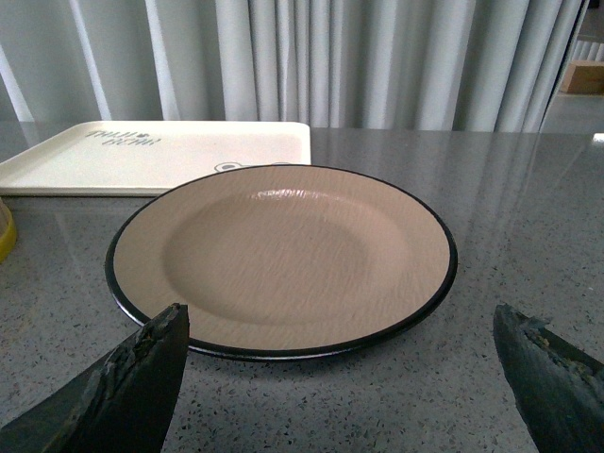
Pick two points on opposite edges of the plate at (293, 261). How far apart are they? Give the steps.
Real size ≈ 20.5 cm
Opposite edges: (106, 267), (456, 257)
Size in the image = √((456 − 106)² + (267 − 257)²) = 350 px
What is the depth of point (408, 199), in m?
0.293
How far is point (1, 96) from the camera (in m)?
0.667
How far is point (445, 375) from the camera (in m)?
0.209
